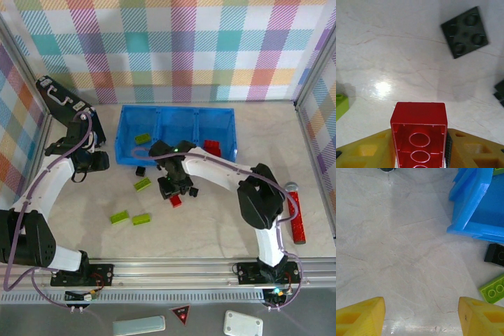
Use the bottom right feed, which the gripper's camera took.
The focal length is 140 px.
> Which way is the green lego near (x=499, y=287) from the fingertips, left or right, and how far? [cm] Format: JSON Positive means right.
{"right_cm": 13.5}
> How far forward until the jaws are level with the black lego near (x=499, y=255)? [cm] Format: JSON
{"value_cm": 12.5}
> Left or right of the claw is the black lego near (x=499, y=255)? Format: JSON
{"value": "right"}
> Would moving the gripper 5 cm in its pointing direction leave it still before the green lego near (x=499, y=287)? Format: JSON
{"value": true}
